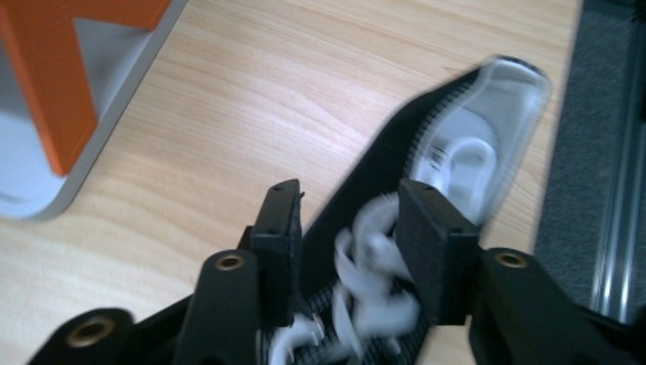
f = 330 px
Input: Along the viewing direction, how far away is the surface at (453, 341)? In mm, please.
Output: about 182 mm
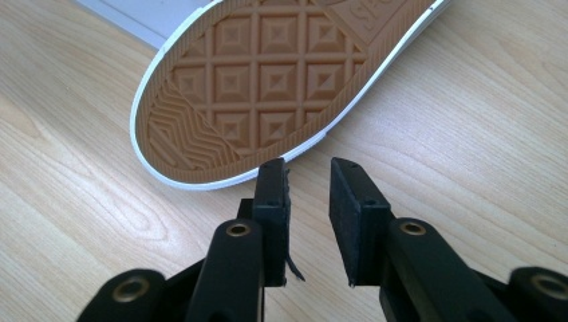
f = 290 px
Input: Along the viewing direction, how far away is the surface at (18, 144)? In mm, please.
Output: about 205 mm
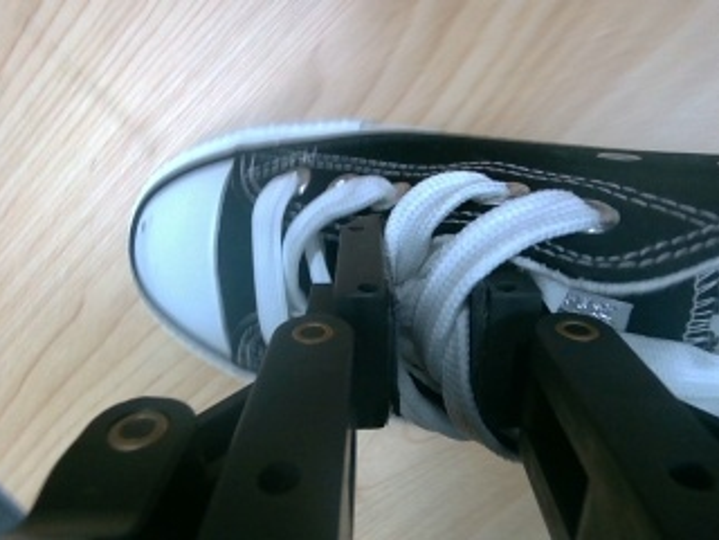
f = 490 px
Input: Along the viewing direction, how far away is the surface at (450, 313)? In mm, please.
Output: about 94 mm
